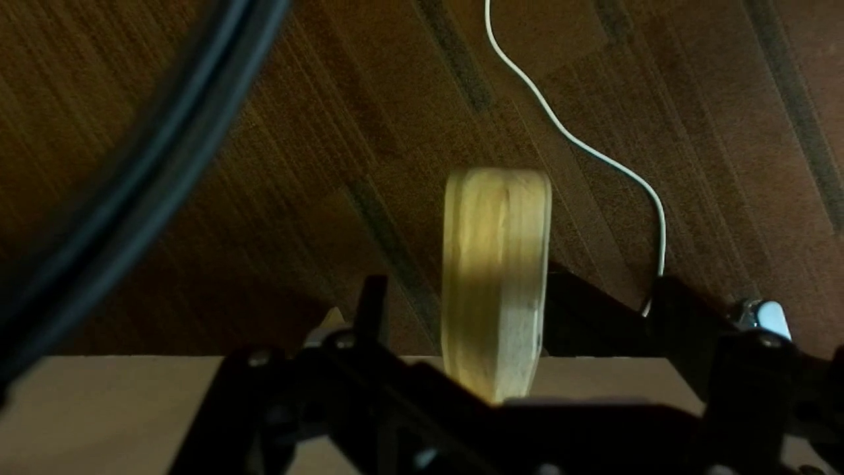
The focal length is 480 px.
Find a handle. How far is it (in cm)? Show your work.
Pixel: (496, 284)
Edge pixels: (441, 283), (546, 287)
Size in pixels = sqrt((546 - 441)**2 + (287 - 283)**2) = 105 px
True size ~ 3.5 cm
Distance = focal length * true size / size in pixels = 480 * 3.5 / 105 = 16.0 cm
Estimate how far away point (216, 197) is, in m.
0.96
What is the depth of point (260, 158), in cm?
95.5
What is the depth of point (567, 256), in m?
1.04
